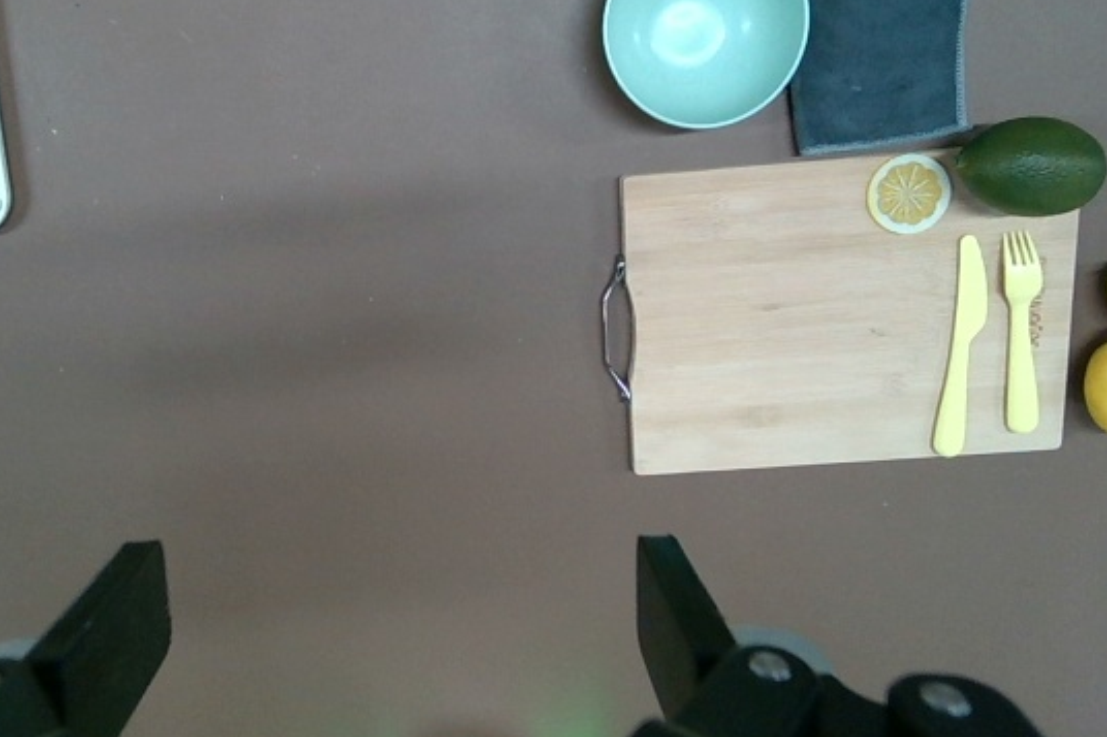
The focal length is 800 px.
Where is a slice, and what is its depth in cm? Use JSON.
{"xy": [909, 193], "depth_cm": 57.1}
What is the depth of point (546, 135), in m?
0.584
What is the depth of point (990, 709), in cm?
9.2
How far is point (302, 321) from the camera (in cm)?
61.9
